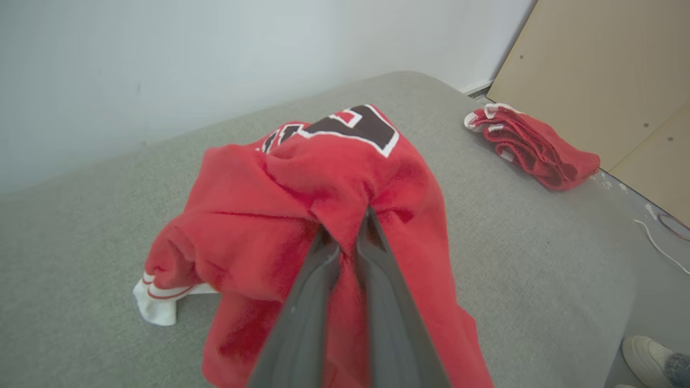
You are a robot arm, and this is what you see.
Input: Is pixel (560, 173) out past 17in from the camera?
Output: No.
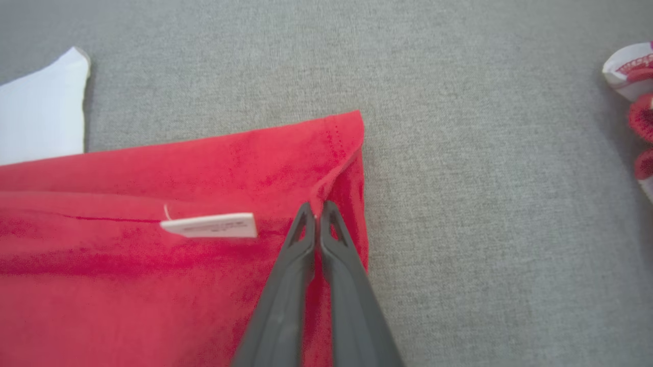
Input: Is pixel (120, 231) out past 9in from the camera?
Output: No.
